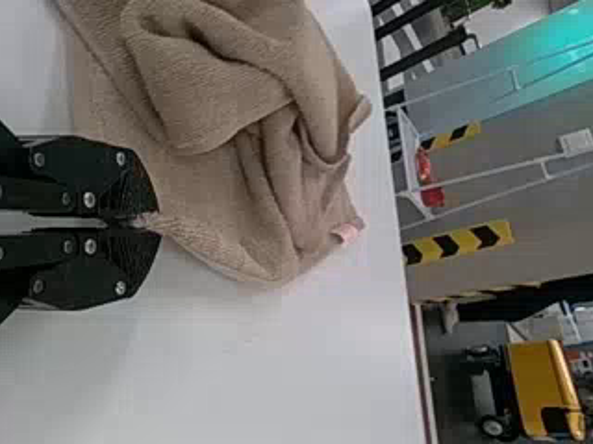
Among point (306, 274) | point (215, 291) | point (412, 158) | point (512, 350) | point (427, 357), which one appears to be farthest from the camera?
point (512, 350)

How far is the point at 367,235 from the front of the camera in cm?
47.9

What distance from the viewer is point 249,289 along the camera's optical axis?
286mm

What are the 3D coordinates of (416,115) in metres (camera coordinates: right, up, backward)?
(0.720, 0.643, -2.419)

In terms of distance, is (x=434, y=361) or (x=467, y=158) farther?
(x=434, y=361)

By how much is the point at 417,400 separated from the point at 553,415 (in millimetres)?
3442

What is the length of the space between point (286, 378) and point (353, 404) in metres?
0.10

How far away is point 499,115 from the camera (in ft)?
7.04

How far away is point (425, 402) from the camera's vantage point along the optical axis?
2603 mm

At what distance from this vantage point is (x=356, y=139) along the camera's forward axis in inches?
21.30

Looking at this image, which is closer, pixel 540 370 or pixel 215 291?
pixel 215 291

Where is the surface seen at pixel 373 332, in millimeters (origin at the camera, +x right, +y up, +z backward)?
(80, -115, -421)

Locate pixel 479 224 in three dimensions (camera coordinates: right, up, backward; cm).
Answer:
(88.8, -1.3, -195.5)

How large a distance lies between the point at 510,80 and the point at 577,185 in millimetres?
726

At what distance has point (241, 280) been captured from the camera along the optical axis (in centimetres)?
27.9

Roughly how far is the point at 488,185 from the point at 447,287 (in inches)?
30.87

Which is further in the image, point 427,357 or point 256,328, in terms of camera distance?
point 427,357

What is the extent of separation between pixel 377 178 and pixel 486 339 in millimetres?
4733

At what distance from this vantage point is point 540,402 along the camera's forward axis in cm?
316.4

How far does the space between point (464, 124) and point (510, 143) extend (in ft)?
0.98

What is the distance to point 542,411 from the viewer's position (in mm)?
3122

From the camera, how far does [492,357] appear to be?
3.58 m

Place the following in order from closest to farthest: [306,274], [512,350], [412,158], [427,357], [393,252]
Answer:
1. [306,274]
2. [393,252]
3. [412,158]
4. [427,357]
5. [512,350]
